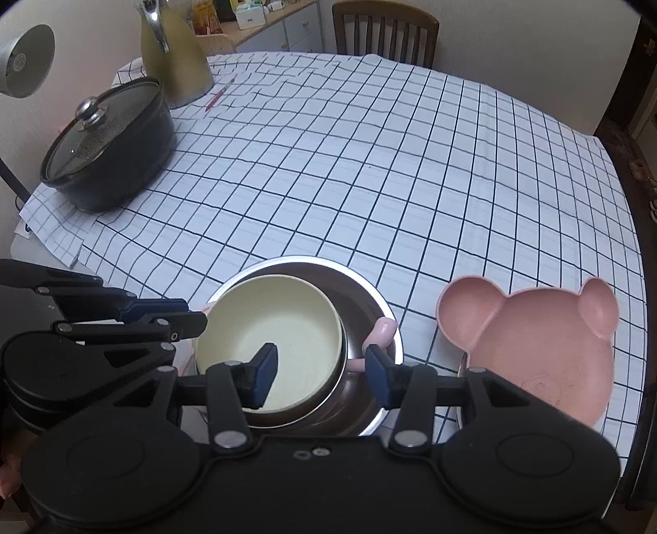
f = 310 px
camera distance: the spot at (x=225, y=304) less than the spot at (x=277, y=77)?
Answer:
yes
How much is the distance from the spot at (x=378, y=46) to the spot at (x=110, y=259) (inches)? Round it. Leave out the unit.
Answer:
51
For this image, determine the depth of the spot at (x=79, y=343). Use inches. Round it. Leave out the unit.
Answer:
4
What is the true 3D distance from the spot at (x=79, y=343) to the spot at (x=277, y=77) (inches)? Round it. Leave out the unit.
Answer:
26
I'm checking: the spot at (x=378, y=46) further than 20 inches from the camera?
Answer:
yes
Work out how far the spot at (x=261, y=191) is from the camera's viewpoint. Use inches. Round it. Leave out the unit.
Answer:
16
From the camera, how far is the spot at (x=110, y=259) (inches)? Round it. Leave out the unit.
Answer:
15
